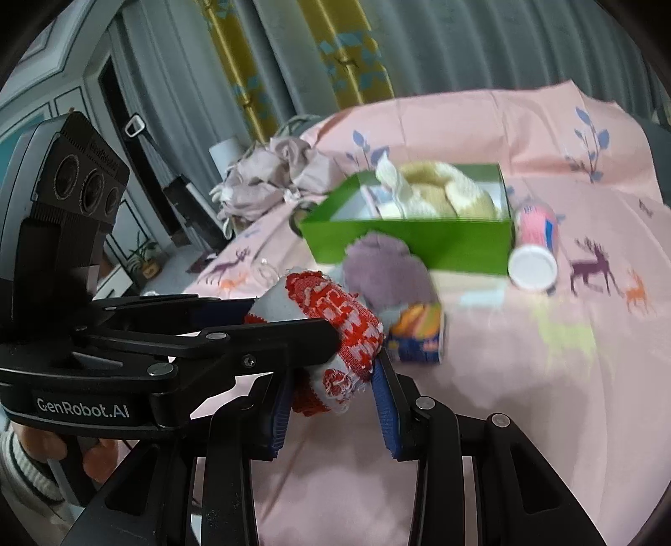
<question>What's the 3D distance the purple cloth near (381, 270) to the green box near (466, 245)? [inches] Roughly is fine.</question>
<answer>4 in</answer>
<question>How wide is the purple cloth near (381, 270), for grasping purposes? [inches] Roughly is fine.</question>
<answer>3 in</answer>
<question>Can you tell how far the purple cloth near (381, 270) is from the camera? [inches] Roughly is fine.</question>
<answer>10 in</answer>
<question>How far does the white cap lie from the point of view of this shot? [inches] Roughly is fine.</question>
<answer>8 in</answer>
